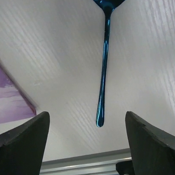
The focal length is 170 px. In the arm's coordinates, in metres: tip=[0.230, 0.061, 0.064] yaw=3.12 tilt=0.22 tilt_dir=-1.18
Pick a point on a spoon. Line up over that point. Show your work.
Spoon: at (103, 72)
Spot straight below the gripper: (91, 80)
Gap right in the image ≈ 0.013 m
Gap up in the image ≈ 0.013 m
Image right, in the arm's axes = (cos(yaw), sin(yaw)) = (cos(3.12), sin(3.12)) = (-1.000, 0.022)
Image up, in the arm's axes = (-sin(yaw), cos(yaw)) = (-0.022, -1.000)
Move = gap right · image right + gap up · image up = 0.013 · (-1.000, 0.022) + 0.013 · (-0.022, -1.000) = (-0.013, -0.013) m
Target = tip + move = (0.230, 0.061) + (-0.013, -0.013) = (0.217, 0.048) m
Length of the move = √((-0.013)² + (-0.013)²) = 0.018 m
Lined up to begin with (within 0.02 m)? 0.018 < 0.02, so yes
